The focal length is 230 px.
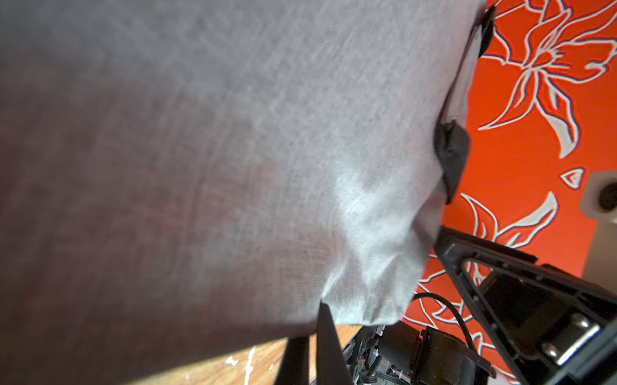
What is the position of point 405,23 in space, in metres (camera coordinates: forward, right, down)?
(0.086, 0.037, -0.061)

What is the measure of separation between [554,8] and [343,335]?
79.9 cm

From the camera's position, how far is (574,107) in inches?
19.30

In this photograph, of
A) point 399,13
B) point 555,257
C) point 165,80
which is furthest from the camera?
point 555,257

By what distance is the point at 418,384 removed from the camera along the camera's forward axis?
337mm

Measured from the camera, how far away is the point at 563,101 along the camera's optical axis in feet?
1.640

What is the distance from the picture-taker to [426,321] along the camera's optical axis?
2.072 ft

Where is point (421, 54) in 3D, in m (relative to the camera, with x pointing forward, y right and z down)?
(0.103, 0.052, -0.059)

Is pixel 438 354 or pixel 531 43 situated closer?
pixel 438 354

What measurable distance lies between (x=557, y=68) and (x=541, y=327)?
0.640m

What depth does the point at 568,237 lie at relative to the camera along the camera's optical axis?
1.594ft

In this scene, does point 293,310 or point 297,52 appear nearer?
point 297,52

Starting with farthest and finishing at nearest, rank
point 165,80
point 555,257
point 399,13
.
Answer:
point 555,257
point 399,13
point 165,80

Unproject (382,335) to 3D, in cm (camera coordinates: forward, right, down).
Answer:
(38.5, 12.5, 22.5)

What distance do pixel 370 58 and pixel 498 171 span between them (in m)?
0.655

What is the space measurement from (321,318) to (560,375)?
16.7 centimetres

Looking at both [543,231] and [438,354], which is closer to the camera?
[438,354]

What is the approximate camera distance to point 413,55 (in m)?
0.098

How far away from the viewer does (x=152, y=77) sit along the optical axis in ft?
0.152

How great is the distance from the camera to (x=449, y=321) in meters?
0.600

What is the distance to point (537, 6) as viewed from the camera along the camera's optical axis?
0.531m

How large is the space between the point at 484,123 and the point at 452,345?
1.668 feet

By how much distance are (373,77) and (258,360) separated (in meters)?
0.164
